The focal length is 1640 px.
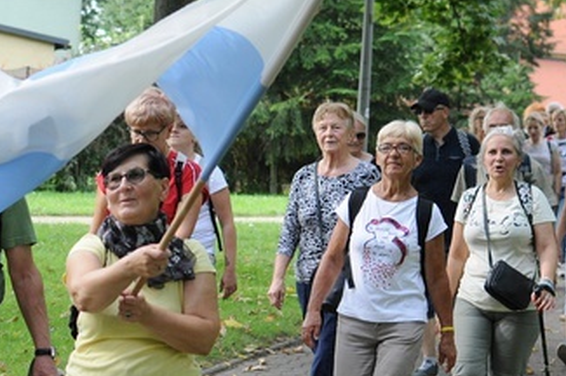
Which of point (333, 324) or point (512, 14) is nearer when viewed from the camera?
point (333, 324)

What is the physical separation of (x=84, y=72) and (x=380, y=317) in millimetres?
3428

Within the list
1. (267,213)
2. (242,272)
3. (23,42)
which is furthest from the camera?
(23,42)

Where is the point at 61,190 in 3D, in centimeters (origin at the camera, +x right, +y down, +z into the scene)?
(-486, 5, 3581)

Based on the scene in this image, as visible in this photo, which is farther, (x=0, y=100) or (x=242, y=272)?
(x=242, y=272)

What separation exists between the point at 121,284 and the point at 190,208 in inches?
14.4

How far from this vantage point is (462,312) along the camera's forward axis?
9378mm

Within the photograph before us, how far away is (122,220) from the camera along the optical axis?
559cm

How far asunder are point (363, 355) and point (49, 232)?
13.9 meters

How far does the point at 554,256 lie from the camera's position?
933 cm

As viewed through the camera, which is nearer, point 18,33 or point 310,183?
point 310,183

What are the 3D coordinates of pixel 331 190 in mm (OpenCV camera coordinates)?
(290, 17, 9886)

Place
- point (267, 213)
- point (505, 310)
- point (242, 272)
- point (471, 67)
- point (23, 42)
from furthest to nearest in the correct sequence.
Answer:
1. point (23, 42)
2. point (267, 213)
3. point (471, 67)
4. point (242, 272)
5. point (505, 310)

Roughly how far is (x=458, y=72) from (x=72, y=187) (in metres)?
13.4

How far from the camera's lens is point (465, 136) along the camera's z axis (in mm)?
12322

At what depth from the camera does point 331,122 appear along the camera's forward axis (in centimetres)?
977

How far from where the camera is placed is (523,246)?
9488 millimetres

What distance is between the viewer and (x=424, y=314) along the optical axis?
8.62 metres

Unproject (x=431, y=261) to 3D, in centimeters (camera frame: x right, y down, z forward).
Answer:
(78, 40, 881)

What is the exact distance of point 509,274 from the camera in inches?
361

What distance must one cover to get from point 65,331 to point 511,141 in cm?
590

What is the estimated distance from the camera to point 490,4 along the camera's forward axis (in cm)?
2484

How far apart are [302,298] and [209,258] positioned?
4.59 meters
